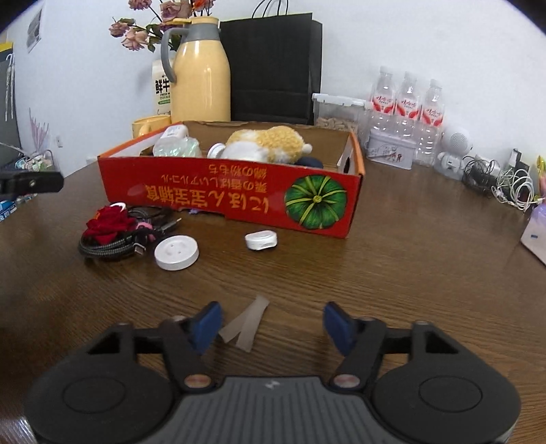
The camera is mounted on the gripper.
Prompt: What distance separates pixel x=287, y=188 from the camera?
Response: 0.233 metres

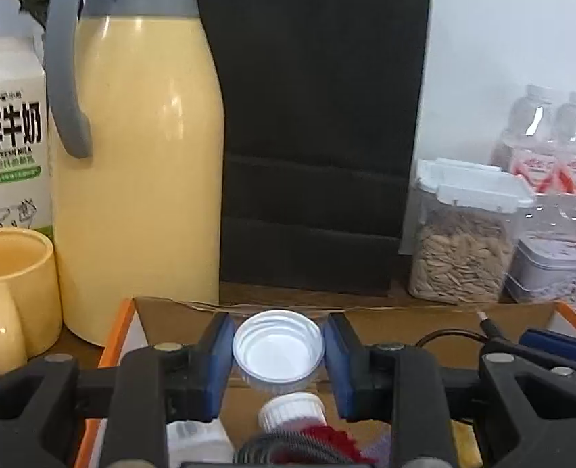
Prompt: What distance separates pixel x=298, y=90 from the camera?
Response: 0.449 metres

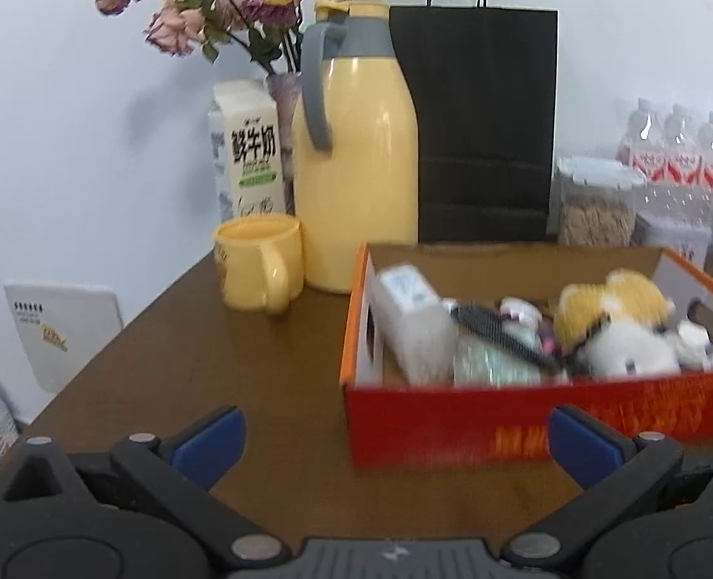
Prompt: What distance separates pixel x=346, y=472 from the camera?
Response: 0.288 metres

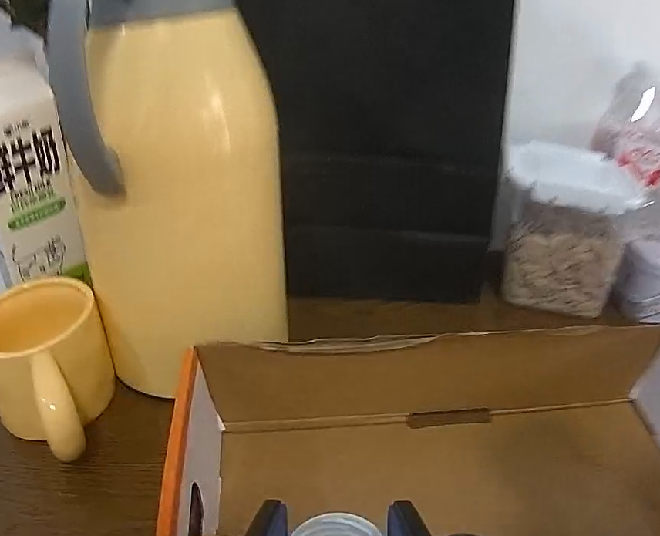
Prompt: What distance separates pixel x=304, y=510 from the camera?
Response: 0.305 metres

